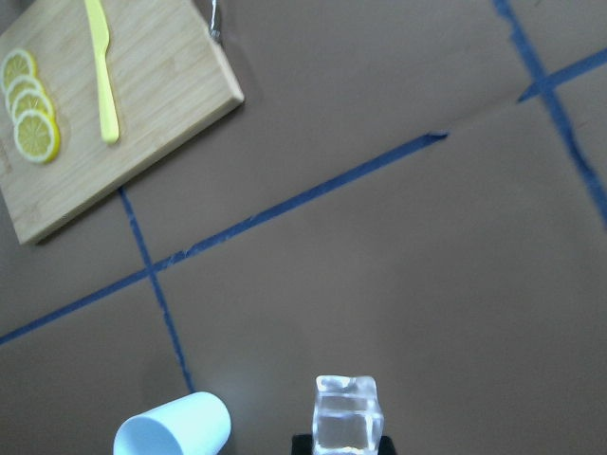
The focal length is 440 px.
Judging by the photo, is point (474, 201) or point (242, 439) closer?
point (474, 201)

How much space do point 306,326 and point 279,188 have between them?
0.417 ft

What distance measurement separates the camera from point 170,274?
44.8 cm

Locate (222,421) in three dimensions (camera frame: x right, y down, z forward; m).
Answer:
(-0.077, 0.183, 0.411)

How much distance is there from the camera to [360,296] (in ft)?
1.22

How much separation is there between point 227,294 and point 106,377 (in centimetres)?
18.8

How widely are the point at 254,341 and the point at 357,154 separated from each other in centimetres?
19.6

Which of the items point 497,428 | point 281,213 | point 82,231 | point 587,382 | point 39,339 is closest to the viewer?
point 587,382

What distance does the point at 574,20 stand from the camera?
0.31m

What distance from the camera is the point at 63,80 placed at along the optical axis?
18.82 inches

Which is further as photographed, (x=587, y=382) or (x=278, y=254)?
(x=278, y=254)

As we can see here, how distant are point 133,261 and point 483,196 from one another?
0.35 meters

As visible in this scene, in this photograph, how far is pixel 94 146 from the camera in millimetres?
462

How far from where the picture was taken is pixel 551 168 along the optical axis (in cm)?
31.5

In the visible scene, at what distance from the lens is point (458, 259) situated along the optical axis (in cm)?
34.1

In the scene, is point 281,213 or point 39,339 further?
point 39,339

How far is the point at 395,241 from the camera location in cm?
36.0

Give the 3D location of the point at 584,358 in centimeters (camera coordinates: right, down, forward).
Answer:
(19.8, 9.4, 31.0)

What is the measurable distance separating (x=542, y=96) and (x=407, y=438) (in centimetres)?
28.5

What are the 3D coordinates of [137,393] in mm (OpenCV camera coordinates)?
(-178, 180, 469)

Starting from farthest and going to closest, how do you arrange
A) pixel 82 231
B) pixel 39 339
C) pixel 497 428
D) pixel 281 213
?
pixel 39 339 → pixel 82 231 → pixel 281 213 → pixel 497 428

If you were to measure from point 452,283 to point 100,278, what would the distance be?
371 millimetres

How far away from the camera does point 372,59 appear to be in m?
0.36
